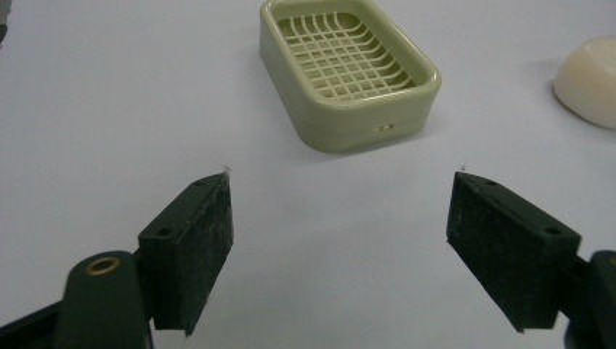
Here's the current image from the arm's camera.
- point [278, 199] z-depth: 16.0 cm.
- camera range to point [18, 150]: 16.6 cm.
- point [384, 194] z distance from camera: 16.7 cm.
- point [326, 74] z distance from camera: 20.5 cm.
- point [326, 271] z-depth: 14.0 cm.
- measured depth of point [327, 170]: 17.3 cm.
